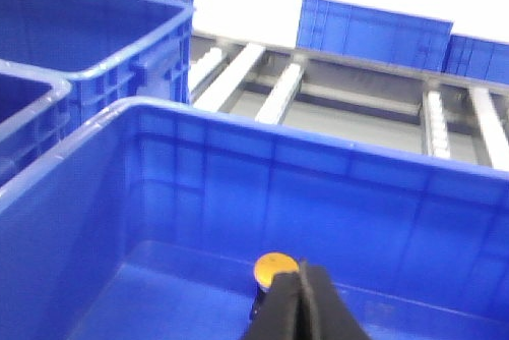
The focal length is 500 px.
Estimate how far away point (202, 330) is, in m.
0.445
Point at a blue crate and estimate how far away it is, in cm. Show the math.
Pixel: (335, 27)
Endpoints: (300, 21), (446, 47)
Apparent size = √((446 - 300)² + (47 - 21)²) = 148 px
Physical size ≈ 42.1 cm
Distance = focal length · physical size / apparent size = 500 · 42.1 / 148 = 142.2 cm
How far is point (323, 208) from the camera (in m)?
0.468
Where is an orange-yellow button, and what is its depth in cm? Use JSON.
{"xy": [274, 263], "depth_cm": 41.9}
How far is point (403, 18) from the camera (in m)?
1.406
